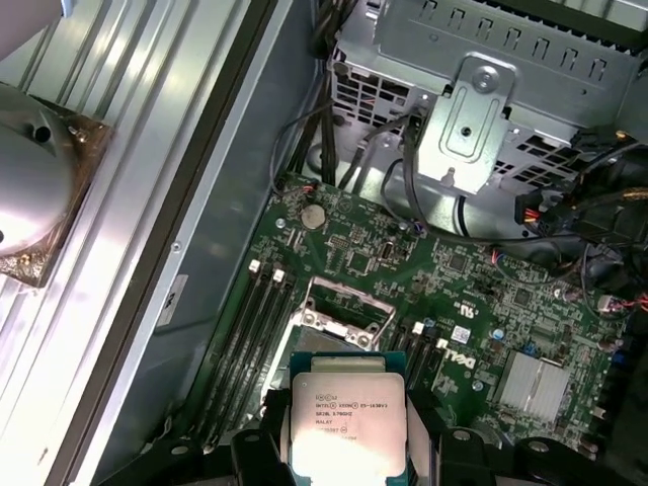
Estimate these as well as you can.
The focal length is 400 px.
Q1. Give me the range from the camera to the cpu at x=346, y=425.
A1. 14.3 cm

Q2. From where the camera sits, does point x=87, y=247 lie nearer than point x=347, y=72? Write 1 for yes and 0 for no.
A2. 0

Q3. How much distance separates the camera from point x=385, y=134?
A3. 34.2 cm

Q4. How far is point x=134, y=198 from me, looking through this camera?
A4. 35.4 cm

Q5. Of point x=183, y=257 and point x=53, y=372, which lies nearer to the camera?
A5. point x=183, y=257

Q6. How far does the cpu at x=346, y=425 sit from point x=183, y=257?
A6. 10.2 cm

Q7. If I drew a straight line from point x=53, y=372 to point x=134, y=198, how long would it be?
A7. 16.7 cm

